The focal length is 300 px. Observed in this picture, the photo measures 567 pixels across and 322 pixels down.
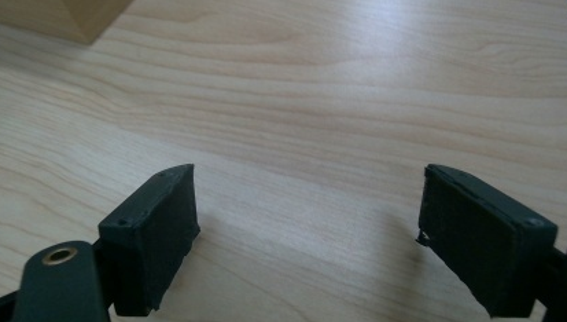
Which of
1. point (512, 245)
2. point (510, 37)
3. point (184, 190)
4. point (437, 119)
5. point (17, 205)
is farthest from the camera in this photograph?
point (510, 37)

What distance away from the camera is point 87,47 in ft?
0.499

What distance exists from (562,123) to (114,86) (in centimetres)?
20.8

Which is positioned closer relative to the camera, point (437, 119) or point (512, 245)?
point (512, 245)

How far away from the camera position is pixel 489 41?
0.162m

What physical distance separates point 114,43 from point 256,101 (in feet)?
0.276

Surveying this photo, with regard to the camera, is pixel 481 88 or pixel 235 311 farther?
pixel 481 88

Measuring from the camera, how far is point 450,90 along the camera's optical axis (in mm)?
144

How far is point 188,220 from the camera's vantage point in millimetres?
84

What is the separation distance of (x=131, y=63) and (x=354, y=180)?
0.398ft

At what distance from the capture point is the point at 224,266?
101 millimetres

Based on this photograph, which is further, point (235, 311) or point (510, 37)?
point (510, 37)

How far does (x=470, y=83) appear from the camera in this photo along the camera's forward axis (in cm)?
14.6

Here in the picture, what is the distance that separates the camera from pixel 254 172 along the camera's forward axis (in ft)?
0.390

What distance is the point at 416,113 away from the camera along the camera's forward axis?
136 mm

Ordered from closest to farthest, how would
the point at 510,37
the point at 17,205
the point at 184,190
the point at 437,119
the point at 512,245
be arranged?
the point at 512,245 < the point at 184,190 < the point at 17,205 < the point at 437,119 < the point at 510,37

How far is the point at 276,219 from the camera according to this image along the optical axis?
0.360ft

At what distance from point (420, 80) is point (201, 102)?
0.349 ft

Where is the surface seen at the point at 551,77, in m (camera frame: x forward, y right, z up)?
(0.150, 0.135, 0.042)

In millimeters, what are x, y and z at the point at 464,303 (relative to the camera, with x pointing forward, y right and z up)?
(97, 60, -47)

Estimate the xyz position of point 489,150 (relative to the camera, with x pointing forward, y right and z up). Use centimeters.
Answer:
(12.7, 8.8, 0.4)

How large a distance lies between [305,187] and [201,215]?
41 mm

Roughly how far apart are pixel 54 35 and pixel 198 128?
0.100 metres
